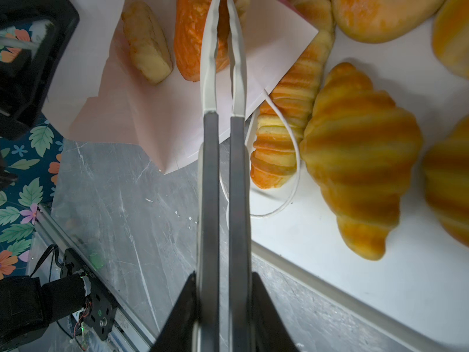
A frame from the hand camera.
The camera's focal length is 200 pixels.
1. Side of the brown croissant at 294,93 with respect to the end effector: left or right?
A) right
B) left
A) right
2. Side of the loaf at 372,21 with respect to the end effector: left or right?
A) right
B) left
A) right
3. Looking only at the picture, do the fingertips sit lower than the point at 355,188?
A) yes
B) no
A) yes
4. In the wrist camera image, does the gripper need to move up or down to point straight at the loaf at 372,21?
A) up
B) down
A) up
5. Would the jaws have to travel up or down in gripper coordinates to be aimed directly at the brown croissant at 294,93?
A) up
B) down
A) up
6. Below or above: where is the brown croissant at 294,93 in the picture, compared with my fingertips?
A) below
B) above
B) above
